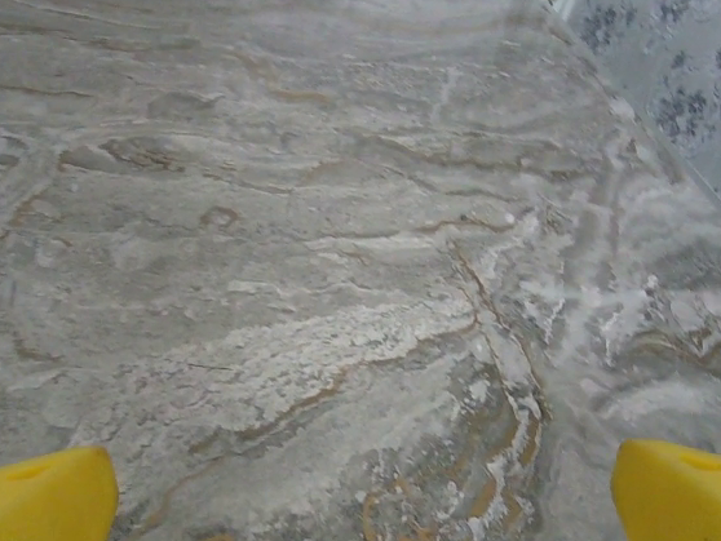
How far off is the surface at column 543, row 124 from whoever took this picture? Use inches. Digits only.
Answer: 10.7
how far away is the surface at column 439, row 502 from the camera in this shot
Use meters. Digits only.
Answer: 0.147
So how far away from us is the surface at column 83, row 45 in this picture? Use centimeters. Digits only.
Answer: 26.9
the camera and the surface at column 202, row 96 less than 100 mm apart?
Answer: No.
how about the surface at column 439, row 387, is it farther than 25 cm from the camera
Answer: No.
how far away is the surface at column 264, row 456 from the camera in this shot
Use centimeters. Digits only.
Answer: 15.0
